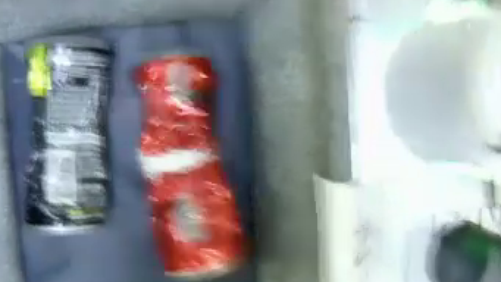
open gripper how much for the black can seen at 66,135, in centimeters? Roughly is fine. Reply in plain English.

From the image, the width of the black can seen at 66,135 is estimated at 4 cm.

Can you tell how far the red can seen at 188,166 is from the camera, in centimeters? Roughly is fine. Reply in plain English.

The depth of the red can seen at 188,166 is 30 cm.

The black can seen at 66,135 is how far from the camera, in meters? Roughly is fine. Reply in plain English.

The black can seen at 66,135 is at a depth of 0.30 m.

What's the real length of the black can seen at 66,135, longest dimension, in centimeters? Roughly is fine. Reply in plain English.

The true length of the black can seen at 66,135, not its pixel size, is 11 cm.

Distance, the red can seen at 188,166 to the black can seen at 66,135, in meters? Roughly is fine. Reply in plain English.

Straight-line distance, the red can seen at 188,166 to the black can seen at 66,135: 0.07 m.

